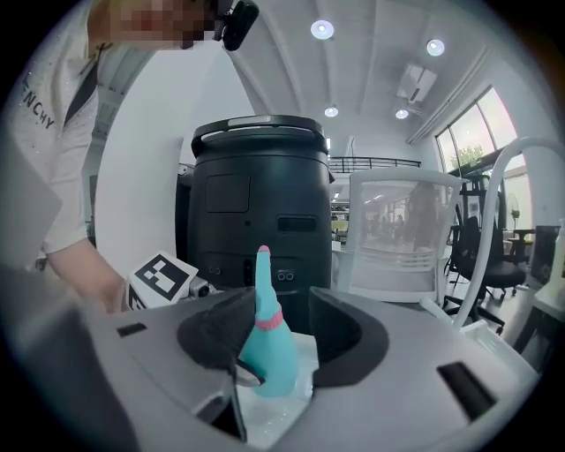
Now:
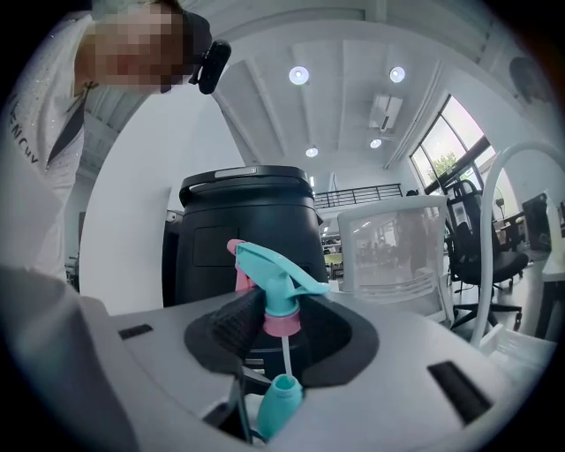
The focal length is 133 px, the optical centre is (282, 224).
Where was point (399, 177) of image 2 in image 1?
[421, 155]
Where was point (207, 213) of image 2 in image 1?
[219, 162]
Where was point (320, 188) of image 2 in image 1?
[336, 151]
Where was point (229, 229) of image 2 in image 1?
[240, 178]
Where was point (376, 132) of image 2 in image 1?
[404, 103]
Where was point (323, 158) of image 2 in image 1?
[343, 120]
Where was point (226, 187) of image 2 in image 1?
[239, 136]
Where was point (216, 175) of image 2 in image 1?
[229, 123]
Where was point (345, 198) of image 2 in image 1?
[361, 165]
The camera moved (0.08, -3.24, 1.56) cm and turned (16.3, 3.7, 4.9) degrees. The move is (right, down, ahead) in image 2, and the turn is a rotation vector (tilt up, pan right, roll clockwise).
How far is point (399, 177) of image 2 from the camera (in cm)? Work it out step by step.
Same point in image 1: (421, 155)
Lens distortion: too large to triangulate
Depth ≈ 464.2 cm
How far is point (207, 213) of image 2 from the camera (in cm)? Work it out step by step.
Same point in image 1: (219, 162)
Lens distortion: too large to triangulate
Depth ≈ 39.8 cm
